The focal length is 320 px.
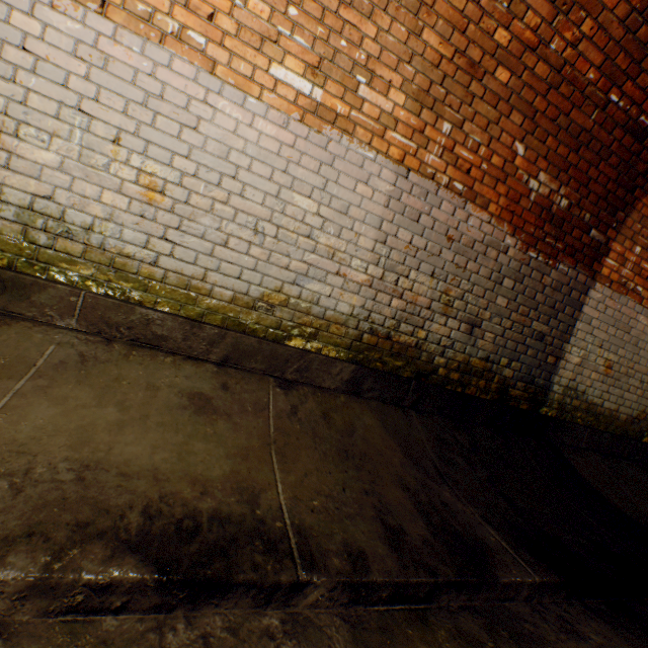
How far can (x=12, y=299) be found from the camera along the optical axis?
73.2 inches

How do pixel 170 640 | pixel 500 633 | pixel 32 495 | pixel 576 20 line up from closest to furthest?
pixel 170 640
pixel 32 495
pixel 500 633
pixel 576 20

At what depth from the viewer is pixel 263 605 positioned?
111 cm

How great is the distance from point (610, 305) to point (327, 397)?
355cm

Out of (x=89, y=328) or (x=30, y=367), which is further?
(x=89, y=328)

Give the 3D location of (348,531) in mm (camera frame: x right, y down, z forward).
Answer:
(112, 932, 1459)

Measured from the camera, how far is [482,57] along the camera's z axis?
256 centimetres

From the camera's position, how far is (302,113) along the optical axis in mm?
2312

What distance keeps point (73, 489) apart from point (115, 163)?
1844 mm

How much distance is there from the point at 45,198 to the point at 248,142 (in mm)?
1286

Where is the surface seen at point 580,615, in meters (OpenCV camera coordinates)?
(1.28, 1.45, 1.61)

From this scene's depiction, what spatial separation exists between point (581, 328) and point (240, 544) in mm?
4049

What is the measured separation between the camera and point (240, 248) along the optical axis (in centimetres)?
232

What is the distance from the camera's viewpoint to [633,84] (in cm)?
286

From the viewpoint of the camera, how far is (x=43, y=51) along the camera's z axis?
1.83m

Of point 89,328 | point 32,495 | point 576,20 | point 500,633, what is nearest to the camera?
point 32,495

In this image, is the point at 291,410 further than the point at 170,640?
Yes

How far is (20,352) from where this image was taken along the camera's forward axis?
167cm

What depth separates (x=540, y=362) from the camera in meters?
3.47

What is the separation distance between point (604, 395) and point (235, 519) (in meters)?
4.56

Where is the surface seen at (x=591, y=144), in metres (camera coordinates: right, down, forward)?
(2.54, -1.70, 3.07)

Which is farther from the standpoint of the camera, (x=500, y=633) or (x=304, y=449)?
(x=304, y=449)

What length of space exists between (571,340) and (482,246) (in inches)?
65.3
